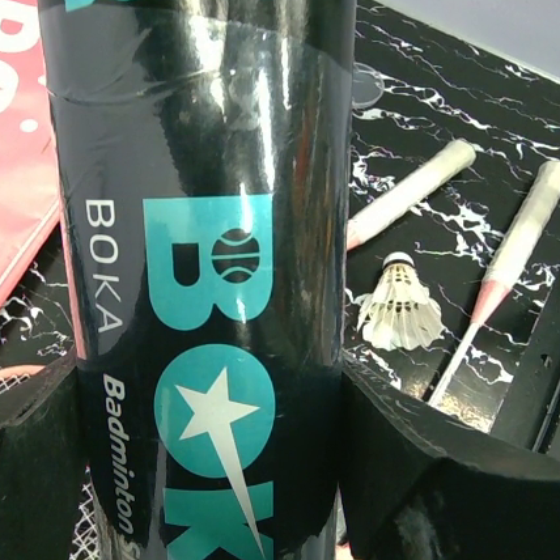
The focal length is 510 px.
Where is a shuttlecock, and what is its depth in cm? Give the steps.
Pixel: (401, 317)
Edges: (359, 329), (427, 289)
Span in pixels = √((427 - 359)² + (329 - 289)²) = 79 px
Actual span ≈ 6.3 cm
Depth = focal length · actual span / span in pixels = 510 · 6.3 / 79 = 40.7 cm
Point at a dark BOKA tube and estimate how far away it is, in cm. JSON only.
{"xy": [199, 89], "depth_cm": 8.4}
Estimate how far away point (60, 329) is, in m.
0.425
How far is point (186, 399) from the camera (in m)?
0.098
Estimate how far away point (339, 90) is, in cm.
9.6
